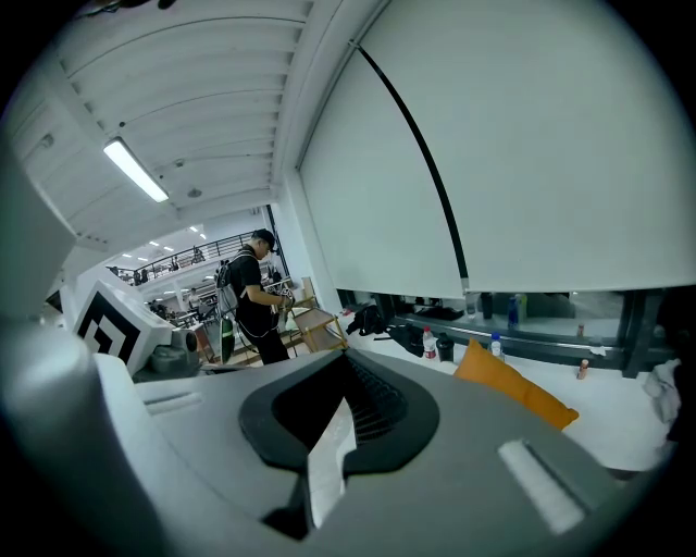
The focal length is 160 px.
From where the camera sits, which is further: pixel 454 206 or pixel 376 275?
pixel 376 275

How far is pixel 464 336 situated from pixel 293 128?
7.892ft

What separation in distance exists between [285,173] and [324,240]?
1.17 m

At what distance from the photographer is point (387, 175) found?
0.87 metres

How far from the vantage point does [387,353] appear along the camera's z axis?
45.42 inches

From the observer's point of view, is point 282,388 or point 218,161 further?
point 218,161

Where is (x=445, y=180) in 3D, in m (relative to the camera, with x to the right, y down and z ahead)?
(0.433, -0.427, 0.605)

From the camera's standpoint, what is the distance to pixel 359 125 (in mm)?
880

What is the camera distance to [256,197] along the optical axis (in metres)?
2.76

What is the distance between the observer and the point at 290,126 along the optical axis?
131.2 centimetres

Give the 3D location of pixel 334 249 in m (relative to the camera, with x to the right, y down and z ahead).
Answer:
(-0.151, -0.307, 1.865)

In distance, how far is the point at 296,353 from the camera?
2273mm

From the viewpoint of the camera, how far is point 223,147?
4.657ft

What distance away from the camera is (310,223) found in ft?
7.04

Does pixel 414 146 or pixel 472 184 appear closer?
pixel 472 184

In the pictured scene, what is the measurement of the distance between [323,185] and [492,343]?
184.8cm

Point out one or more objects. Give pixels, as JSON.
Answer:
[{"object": "cushion", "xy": [511, 384]}, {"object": "cloth", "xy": [327, 469]}]

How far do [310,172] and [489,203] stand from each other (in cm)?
188.8
